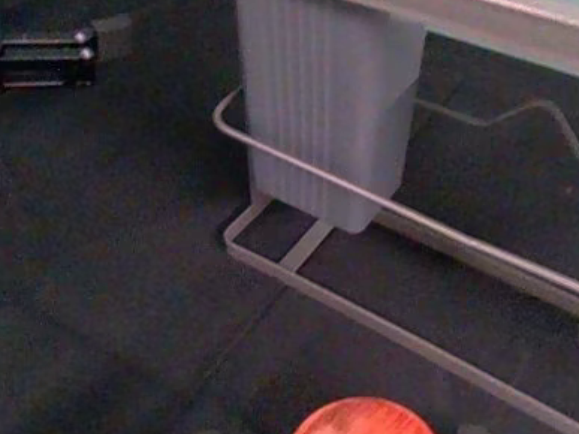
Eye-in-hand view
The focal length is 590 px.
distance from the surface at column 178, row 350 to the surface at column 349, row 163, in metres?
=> I'd say 0.117 m.
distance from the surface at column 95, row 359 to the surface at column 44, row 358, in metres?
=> I'd say 0.024 m.
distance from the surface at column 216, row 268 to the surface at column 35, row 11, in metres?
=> I'd say 0.327 m.
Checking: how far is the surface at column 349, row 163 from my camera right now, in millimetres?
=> Close to 229 mm.
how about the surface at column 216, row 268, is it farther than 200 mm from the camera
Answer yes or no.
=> yes
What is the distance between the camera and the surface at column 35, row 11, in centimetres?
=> That's 49.4 cm.
